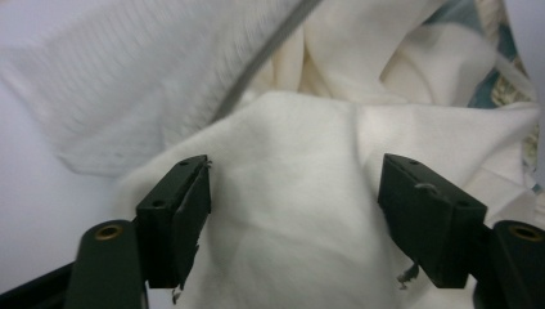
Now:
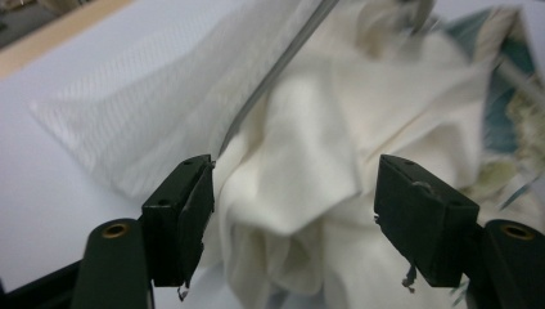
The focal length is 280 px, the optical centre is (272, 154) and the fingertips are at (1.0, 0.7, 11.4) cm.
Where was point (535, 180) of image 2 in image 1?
[533, 172]
